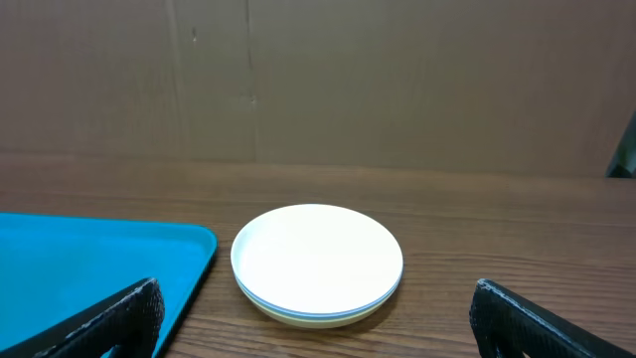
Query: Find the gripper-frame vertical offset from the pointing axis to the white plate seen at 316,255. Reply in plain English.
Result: The up/down move of the end effector in its own frame that lines it up with the white plate seen at 316,255 is 6.6 in down.
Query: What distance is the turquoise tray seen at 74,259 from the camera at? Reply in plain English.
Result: The camera is separated from the turquoise tray seen at 74,259 by 14.6 in.
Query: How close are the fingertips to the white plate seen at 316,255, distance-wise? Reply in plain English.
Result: The separation between the fingertips and the white plate seen at 316,255 measures 11.3 in.
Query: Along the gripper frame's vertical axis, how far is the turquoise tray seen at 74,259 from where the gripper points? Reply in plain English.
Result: The TCP, moving up or down in the gripper frame to center on the turquoise tray seen at 74,259, needs to go 6.7 in down.
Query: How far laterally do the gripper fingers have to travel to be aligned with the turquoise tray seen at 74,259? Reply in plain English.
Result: I need to move sideways to line up with the turquoise tray seen at 74,259, and the move is 11.1 in left.
